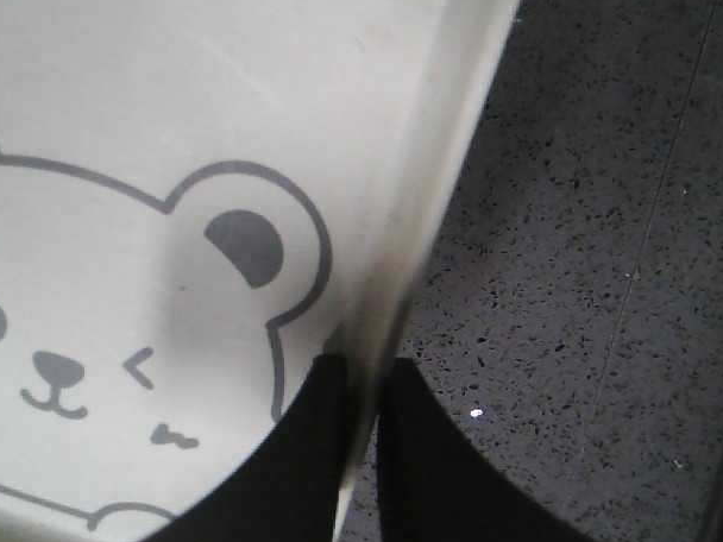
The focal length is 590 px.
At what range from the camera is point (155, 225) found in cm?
12.2

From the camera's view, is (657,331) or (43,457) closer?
(43,457)

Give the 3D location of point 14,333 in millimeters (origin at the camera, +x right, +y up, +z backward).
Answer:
(-77, -14, -134)

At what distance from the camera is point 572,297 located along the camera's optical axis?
0.771ft

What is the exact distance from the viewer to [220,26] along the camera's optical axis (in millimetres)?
108

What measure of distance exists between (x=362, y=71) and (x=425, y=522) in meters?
0.079

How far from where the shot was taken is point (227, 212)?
119mm

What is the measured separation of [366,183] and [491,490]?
6.3cm

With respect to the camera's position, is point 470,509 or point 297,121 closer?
point 470,509

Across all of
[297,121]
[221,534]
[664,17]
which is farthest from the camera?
[664,17]

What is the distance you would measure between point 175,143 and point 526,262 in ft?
0.521

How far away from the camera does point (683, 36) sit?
0.226 m

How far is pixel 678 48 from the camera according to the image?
0.226 metres

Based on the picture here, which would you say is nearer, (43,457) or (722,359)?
(43,457)

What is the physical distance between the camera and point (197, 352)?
0.130 m

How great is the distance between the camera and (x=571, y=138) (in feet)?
0.759

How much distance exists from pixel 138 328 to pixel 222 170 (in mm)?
41

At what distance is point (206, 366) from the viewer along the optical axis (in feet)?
0.431

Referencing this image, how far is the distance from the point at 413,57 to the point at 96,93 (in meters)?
0.061

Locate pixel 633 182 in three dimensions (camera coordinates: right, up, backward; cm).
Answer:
(10.5, 3.5, -23.0)

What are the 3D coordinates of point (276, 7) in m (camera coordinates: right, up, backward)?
(-0.015, 0.048, -0.107)

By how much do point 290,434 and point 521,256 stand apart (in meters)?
0.169

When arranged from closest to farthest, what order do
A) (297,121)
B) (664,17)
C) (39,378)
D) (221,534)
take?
(221,534)
(297,121)
(39,378)
(664,17)
